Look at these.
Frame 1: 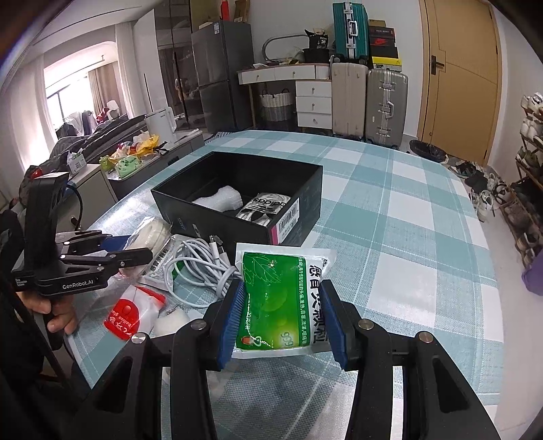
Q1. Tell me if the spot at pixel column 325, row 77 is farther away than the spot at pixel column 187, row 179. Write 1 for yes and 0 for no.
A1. 1

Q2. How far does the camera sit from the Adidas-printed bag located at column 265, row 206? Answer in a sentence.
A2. The z-distance from the camera to the Adidas-printed bag located at column 265, row 206 is 27.1 cm.

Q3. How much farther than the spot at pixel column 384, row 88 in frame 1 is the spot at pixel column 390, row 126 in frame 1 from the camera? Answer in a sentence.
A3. The difference in camera distance, the spot at pixel column 390, row 126 in frame 1 minus the spot at pixel column 384, row 88 in frame 1, is 22.0 cm.

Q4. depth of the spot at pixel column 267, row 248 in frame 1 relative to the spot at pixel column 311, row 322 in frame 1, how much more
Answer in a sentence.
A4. The spot at pixel column 267, row 248 in frame 1 is farther from the camera than the spot at pixel column 311, row 322 in frame 1 by 2.9 cm.

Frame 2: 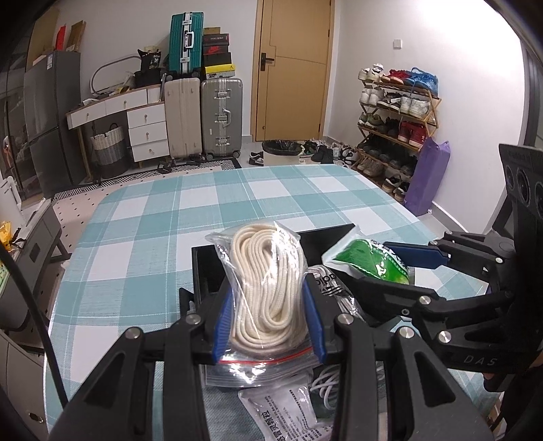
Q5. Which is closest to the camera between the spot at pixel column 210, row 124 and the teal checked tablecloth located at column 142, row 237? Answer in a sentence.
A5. Of the spot at pixel column 210, row 124 and the teal checked tablecloth located at column 142, row 237, the shallower in depth is the teal checked tablecloth located at column 142, row 237.

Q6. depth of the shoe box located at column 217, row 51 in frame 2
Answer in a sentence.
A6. The camera is separated from the shoe box located at column 217, row 51 in frame 2 by 124.7 cm.

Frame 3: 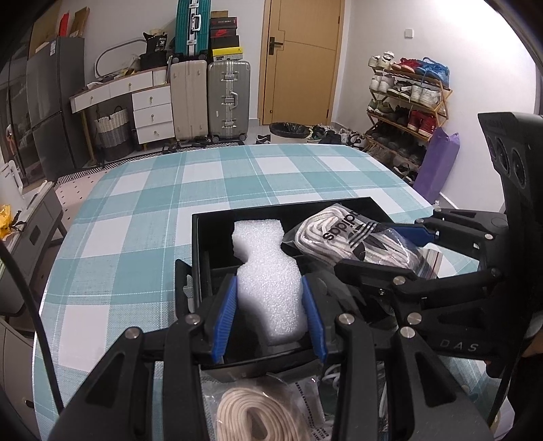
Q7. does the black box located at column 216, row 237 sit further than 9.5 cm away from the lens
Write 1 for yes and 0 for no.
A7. 1

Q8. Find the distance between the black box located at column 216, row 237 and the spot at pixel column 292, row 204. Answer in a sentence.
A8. Between the black box located at column 216, row 237 and the spot at pixel column 292, row 204, the distance is 7.3 cm.

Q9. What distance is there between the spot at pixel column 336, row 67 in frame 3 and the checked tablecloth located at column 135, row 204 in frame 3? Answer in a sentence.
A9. Taking depth into account, the spot at pixel column 336, row 67 in frame 3 and the checked tablecloth located at column 135, row 204 in frame 3 are 253.4 cm apart.

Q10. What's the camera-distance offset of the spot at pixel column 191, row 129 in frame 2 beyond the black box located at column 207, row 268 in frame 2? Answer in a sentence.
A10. Relative to the black box located at column 207, row 268 in frame 2, the spot at pixel column 191, row 129 in frame 2 is further back by 132.8 cm.

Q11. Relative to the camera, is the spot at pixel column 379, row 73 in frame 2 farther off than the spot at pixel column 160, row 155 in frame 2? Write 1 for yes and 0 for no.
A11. 0

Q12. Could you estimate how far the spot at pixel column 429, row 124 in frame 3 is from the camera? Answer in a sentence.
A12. From the lens, the spot at pixel column 429, row 124 in frame 3 is about 96.5 cm away.

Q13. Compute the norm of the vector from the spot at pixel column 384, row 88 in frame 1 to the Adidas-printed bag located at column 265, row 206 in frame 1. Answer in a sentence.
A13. The distance separating the spot at pixel column 384, row 88 in frame 1 and the Adidas-printed bag located at column 265, row 206 in frame 1 is roughly 186.2 cm.

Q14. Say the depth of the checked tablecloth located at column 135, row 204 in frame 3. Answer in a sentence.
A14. The distance from the camera to the checked tablecloth located at column 135, row 204 in frame 3 is 29.0 cm.

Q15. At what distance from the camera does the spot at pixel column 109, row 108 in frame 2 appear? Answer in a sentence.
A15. The range from the camera to the spot at pixel column 109, row 108 in frame 2 is 112.8 cm.

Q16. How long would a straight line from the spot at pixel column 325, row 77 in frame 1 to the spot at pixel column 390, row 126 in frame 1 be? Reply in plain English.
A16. Straight-line distance, the spot at pixel column 325, row 77 in frame 1 to the spot at pixel column 390, row 126 in frame 1: 75.8 cm.

